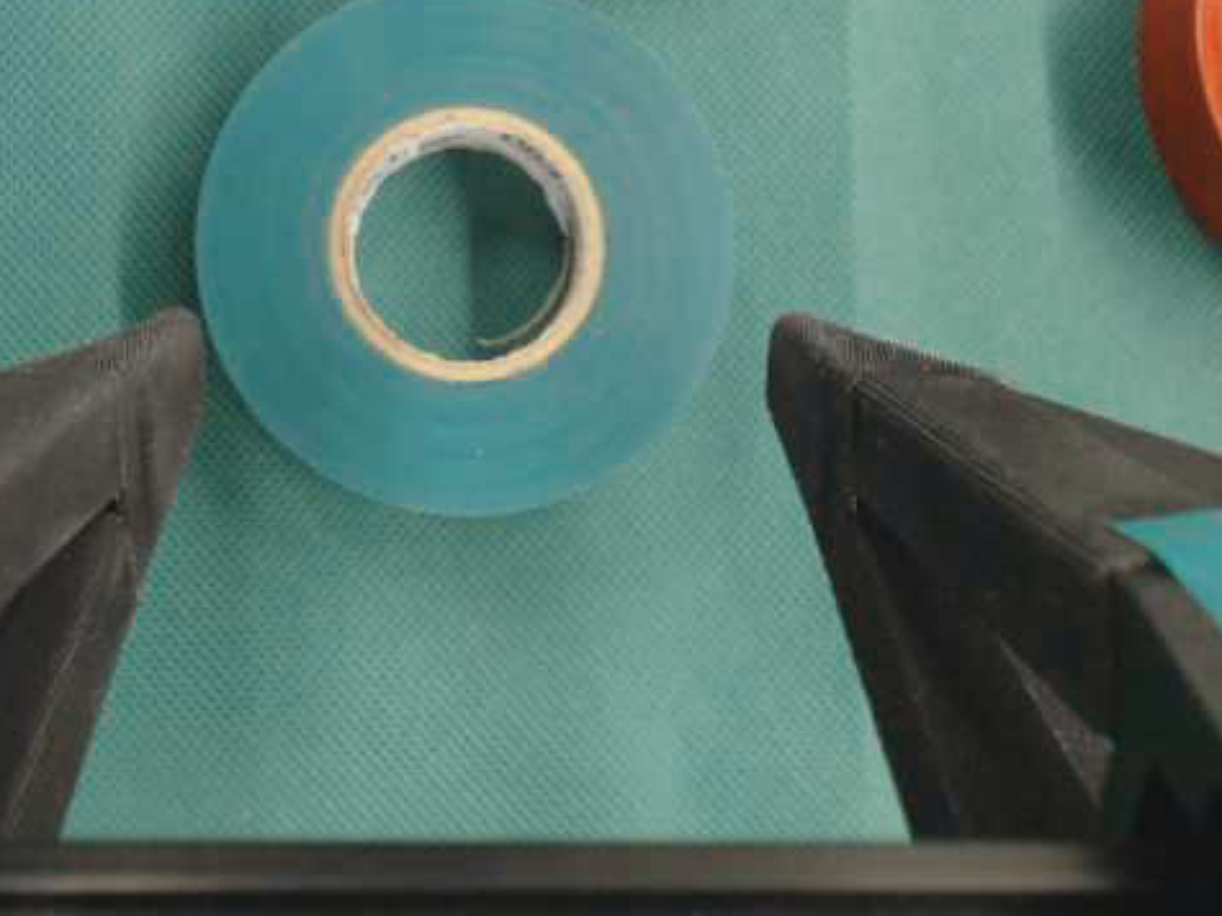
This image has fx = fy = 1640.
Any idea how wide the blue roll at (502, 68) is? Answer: It measures about 2.8 inches.
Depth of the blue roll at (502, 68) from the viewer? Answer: Its depth is about 8.7 inches.
